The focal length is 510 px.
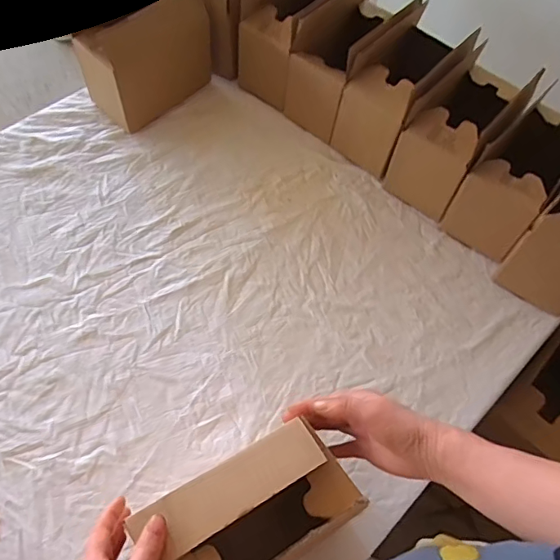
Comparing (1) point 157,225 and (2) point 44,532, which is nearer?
(2) point 44,532

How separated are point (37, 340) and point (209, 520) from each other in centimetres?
36.3

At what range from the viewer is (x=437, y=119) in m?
0.708

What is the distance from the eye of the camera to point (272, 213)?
2.654 ft

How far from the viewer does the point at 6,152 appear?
0.807m

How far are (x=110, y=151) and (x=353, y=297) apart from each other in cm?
46.6

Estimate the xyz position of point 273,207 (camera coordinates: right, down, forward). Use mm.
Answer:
(-10, -117, 815)

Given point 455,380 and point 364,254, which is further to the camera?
point 364,254

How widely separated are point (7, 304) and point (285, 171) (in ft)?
1.544

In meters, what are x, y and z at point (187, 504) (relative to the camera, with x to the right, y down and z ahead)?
(-0.086, 0.206, 0.471)

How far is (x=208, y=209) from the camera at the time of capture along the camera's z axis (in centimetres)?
79.5

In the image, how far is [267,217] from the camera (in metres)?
0.804

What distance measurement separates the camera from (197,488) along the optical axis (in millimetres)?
485

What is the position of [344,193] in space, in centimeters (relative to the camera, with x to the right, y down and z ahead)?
(10.6, -14.4, 84.3)

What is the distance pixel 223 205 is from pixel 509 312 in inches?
18.06

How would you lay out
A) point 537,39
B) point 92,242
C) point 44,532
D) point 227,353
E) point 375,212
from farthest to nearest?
1. point 537,39
2. point 375,212
3. point 92,242
4. point 227,353
5. point 44,532

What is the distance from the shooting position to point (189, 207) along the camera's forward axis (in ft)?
2.598

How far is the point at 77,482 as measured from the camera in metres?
0.596

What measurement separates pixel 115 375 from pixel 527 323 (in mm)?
582

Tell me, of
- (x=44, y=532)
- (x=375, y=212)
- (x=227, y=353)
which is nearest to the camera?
(x=44, y=532)

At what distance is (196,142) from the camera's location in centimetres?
86.7

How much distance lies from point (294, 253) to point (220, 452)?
0.309 metres

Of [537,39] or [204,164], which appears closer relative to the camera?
[204,164]
